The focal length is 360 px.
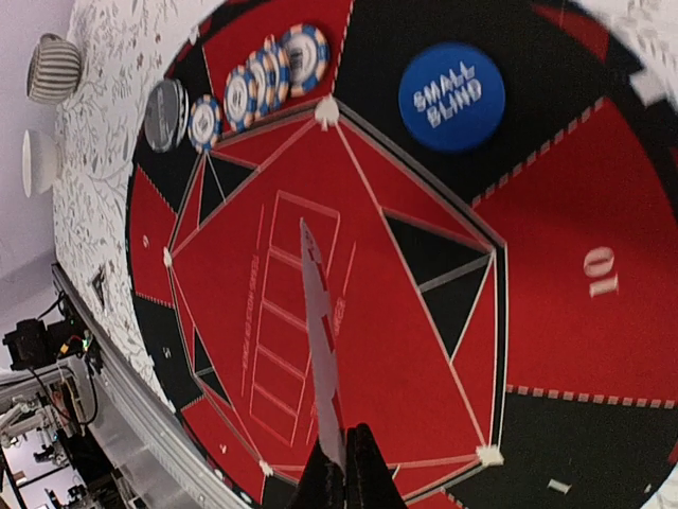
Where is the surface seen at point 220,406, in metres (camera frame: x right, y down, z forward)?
(-0.109, 0.139, 0.296)

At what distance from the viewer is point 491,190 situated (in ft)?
0.469

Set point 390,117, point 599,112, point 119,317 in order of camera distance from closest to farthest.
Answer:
point 599,112 → point 390,117 → point 119,317

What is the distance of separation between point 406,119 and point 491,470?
7.40 inches

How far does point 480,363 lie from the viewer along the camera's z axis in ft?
0.520

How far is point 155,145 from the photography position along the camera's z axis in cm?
26.6

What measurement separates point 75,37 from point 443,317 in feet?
2.195

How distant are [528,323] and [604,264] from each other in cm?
4.3

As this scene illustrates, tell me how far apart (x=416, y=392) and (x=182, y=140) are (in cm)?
24.3

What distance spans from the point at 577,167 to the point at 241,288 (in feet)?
0.700

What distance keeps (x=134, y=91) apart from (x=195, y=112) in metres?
0.133

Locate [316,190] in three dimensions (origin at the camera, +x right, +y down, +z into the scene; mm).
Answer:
(-13, -34, 194)

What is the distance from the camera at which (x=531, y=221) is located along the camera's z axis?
136 millimetres

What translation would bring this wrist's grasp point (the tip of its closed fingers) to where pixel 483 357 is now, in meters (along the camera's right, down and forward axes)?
(0.066, -0.003, 0.064)

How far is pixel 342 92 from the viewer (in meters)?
0.173

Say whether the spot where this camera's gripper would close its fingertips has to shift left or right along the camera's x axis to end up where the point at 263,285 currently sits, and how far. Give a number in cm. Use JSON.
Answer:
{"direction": "left", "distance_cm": 5.2}

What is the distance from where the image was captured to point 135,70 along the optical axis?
0.967 ft

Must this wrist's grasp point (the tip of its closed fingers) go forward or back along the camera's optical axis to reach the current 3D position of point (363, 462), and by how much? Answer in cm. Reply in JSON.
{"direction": "back", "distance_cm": 2.3}

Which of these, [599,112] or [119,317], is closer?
[599,112]

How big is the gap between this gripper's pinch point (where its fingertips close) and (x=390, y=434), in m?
0.120

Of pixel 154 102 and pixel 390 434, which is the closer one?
pixel 390 434

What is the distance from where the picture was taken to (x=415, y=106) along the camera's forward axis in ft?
0.495

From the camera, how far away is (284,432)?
0.823ft

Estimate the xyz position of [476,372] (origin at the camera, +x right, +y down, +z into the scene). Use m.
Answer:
(0.066, 0.058, 0.161)

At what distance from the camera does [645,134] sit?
0.101m

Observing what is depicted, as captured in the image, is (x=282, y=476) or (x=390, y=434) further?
(x=282, y=476)

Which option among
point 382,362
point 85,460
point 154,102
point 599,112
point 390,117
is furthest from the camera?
point 85,460
